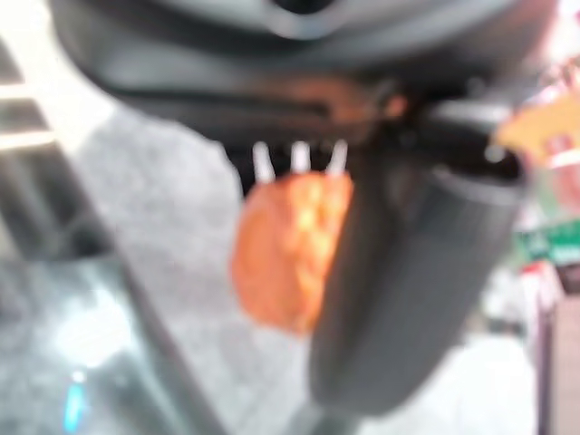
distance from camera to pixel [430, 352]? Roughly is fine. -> roughly 62 mm
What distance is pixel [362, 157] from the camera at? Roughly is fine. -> roughly 62 mm
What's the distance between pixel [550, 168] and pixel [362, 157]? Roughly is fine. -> roughly 310 mm
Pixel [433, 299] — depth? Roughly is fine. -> roughly 55 mm
